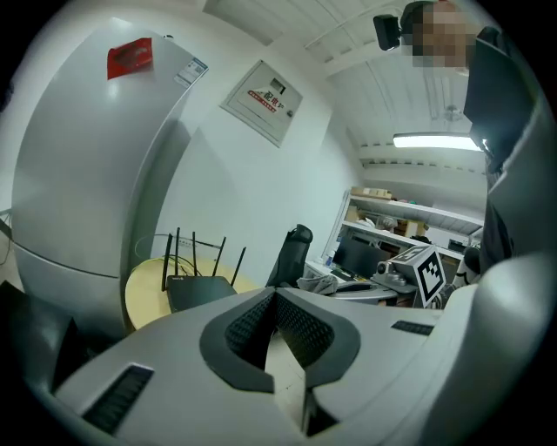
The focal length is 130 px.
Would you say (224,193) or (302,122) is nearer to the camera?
(224,193)

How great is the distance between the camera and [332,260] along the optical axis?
1.671 meters

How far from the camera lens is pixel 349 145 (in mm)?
1896

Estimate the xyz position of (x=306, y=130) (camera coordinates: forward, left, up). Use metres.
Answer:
(1.011, -0.256, 0.810)

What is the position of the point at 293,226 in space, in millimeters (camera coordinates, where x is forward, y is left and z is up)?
(1293, -158, -53)

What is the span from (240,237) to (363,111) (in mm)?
2356

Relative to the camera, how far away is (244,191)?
32.87 inches

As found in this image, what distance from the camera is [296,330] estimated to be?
0.072 m

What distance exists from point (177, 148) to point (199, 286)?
857mm

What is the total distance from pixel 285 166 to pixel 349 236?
77.47 inches

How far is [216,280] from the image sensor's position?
0.503 meters

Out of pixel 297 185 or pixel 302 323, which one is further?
pixel 297 185

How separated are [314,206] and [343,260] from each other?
80.3 centimetres

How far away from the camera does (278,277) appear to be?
1.172 meters

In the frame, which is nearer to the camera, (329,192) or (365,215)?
(329,192)

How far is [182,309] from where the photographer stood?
0.928 feet

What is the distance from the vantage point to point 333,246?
195.1cm
